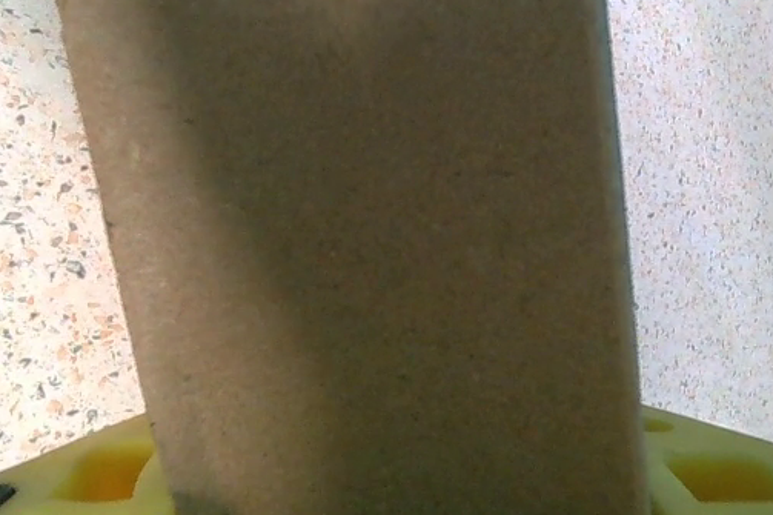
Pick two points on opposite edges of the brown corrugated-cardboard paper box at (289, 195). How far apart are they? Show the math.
Actual size ≈ 4.9 cm
Edge pixels: (105, 213), (618, 165)
Size in the image = √((618 − 105)² + (213 − 165)²) = 515 px
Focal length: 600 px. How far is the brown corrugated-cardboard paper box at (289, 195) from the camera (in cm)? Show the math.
Distance from the camera = focal length × actual size / size in the image = 600 × 4.9 / 515 = 5.7 cm
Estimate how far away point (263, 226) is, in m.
0.06
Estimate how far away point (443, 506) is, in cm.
6.1
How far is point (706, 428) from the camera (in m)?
0.07
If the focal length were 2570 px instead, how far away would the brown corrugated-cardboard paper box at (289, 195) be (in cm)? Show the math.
Distance from the camera = focal length × actual size / size in the image = 2570 × 4.9 / 515 = 24.5 cm
